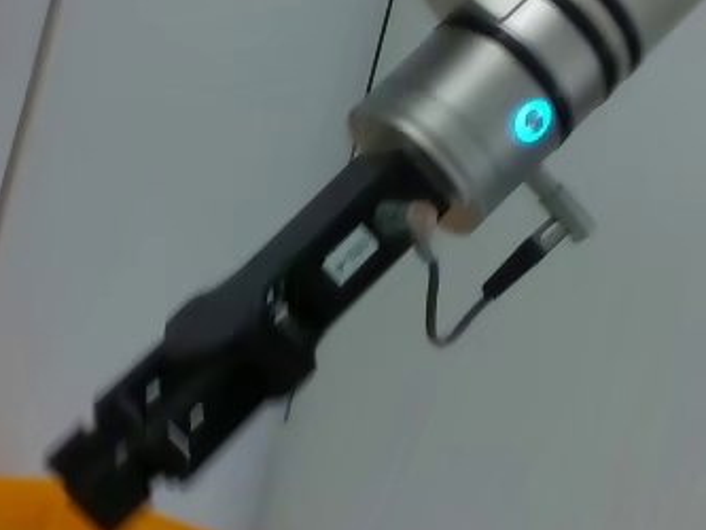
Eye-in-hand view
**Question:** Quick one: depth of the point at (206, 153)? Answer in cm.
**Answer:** 75.5

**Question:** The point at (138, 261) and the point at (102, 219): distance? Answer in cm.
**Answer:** 5.1

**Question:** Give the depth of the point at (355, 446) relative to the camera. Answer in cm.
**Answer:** 94.2

